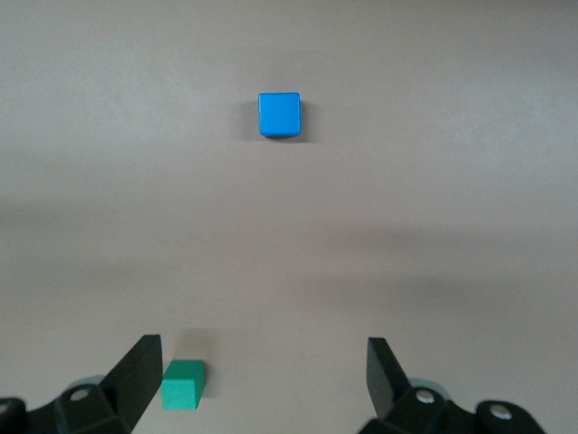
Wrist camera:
How much distance separates the camera from point [400, 145]?
=> approximately 479 millimeters
What is the distance between the camera and point [530, 240]?
=> approximately 505 millimeters
Compute the depth of point [526, 221] in camera coordinates.
=> approximately 500 millimeters
Which is at a greater distance from the camera, point [28, 372] or point [564, 49]?
=> point [28, 372]
Next, the distance between point [526, 221] and point [564, 49].
=> approximately 232 millimeters
Along the viewing direction, how far away is point [435, 336]?
=> approximately 534 millimeters
Point [421, 158] — depth?
=> approximately 482 millimeters
